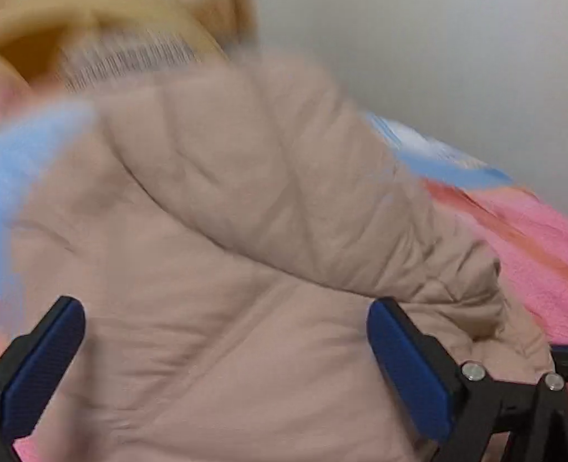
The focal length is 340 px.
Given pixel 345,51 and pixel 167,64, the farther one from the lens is pixel 345,51.
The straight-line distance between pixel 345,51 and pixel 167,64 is 0.99 m.
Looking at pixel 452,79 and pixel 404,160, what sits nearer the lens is pixel 404,160.
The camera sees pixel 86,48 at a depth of 1.20 m.
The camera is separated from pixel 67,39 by 1.20 m.
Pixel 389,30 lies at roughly 1.39 m from the camera.
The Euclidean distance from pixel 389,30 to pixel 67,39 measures 1.59 m.
